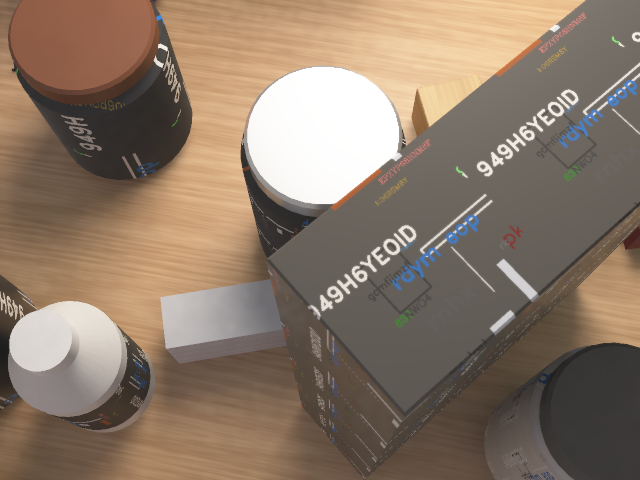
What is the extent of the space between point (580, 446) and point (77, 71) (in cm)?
32.0

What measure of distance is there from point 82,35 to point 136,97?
0.04 meters

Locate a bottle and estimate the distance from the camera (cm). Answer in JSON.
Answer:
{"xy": [80, 367], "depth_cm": 42.2}

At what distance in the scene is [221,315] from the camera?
493mm

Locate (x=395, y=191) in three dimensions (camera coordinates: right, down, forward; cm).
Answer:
(2.2, -1.4, 24.4)

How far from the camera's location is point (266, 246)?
1.683 feet

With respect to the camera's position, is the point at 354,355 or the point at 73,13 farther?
the point at 73,13

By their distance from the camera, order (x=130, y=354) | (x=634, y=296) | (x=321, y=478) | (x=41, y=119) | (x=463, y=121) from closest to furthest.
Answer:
(x=463, y=121), (x=130, y=354), (x=321, y=478), (x=634, y=296), (x=41, y=119)

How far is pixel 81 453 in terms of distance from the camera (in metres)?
0.51

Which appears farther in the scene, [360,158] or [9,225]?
[9,225]

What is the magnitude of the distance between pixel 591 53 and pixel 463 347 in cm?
10.0

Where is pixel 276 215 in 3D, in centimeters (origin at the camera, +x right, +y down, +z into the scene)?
(-2.2, -1.2, 43.2)

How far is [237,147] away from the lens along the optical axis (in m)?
0.58

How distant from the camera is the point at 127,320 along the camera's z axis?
0.54m

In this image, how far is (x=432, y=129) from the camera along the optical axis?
0.25m

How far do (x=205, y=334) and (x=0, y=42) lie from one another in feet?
0.92

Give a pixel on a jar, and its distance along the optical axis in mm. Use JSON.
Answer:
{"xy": [103, 82], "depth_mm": 462}

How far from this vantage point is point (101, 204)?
56.5cm

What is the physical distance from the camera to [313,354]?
296mm
